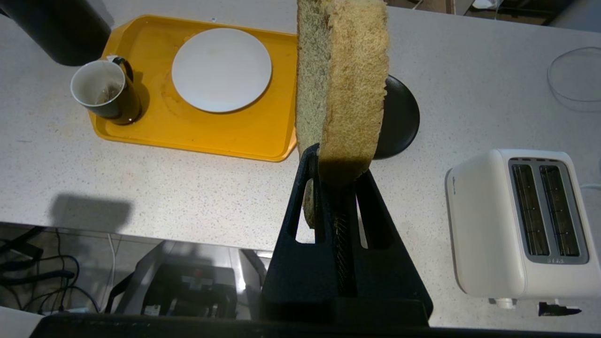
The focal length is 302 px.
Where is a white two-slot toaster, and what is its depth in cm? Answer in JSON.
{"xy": [517, 220], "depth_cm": 42.1}
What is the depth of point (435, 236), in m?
0.572
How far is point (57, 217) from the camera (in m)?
0.541
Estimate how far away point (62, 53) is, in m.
0.603
